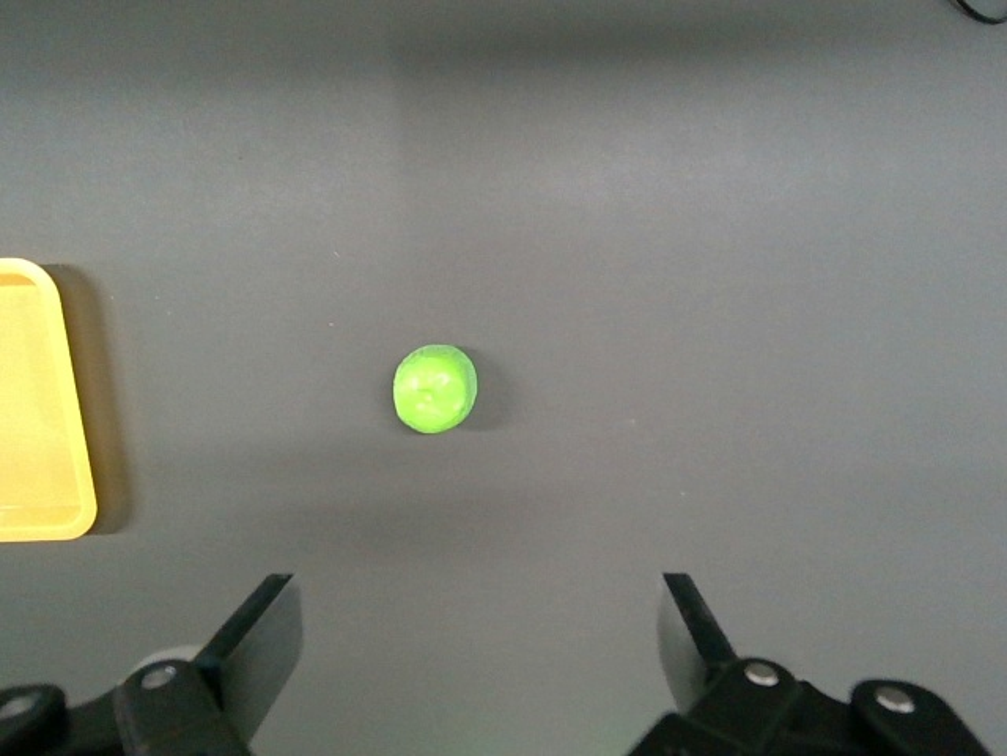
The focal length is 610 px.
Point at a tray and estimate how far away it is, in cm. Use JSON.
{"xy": [47, 474], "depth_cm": 59.5}
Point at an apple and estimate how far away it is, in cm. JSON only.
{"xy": [436, 389], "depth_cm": 49.7}
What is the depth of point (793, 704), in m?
0.097
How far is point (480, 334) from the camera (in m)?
0.557
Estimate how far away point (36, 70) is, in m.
0.525
